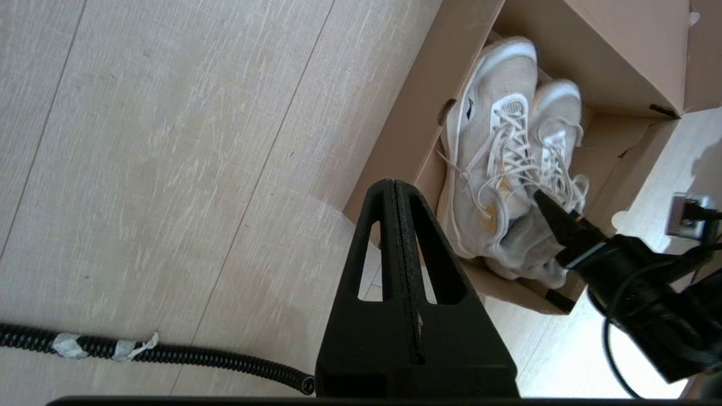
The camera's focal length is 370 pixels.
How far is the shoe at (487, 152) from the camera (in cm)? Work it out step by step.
True size ≈ 27.0 cm
Edge pixels: (481, 255), (494, 42)
Size in pixels = √((494 - 481)² + (255 - 42)²) = 213 px
Depth = focal length · true size / size in pixels = 370 · 27.0 / 213 = 46.9 cm
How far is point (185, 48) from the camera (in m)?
0.385
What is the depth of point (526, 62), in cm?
44.9
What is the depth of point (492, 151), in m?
0.452
